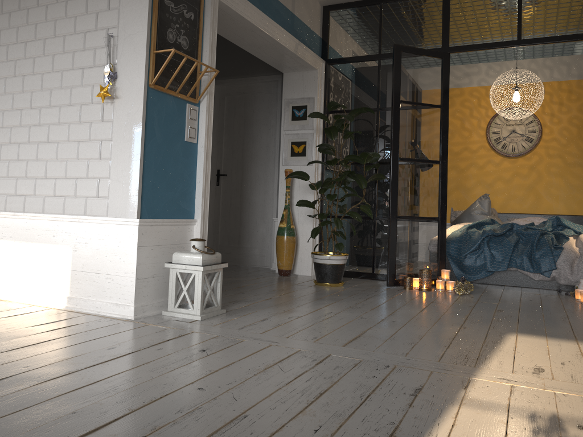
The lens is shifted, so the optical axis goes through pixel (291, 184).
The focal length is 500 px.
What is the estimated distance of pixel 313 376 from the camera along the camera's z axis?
2.07 m

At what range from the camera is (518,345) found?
2.72 metres

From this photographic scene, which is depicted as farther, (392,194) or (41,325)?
(392,194)

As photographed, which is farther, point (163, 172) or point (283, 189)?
point (283, 189)

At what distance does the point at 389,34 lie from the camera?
17.5ft

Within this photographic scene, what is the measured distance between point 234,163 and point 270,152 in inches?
20.9

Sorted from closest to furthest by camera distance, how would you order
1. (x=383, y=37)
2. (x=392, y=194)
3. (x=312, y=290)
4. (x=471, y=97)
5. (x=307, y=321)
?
(x=307, y=321)
(x=312, y=290)
(x=392, y=194)
(x=383, y=37)
(x=471, y=97)

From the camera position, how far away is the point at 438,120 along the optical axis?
4.97m

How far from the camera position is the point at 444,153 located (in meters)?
4.97

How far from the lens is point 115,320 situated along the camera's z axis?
2.95 metres

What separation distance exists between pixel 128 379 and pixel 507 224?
14.8 ft

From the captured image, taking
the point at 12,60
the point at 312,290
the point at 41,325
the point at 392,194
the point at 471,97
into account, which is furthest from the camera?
the point at 471,97

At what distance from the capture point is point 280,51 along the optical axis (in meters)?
4.90

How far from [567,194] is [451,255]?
2668mm

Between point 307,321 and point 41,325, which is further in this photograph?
point 307,321

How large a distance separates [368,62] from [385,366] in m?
3.84

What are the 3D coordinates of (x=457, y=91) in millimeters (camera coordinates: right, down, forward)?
(2495, -1395, 7572)

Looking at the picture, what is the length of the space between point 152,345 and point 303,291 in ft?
6.66

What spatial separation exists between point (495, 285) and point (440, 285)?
95cm

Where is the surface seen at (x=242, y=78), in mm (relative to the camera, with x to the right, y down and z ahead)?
(-602, -1303, 6232)

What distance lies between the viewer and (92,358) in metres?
2.20

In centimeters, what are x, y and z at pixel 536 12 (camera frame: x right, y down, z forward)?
(230, -162, 473)

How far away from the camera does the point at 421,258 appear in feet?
15.9
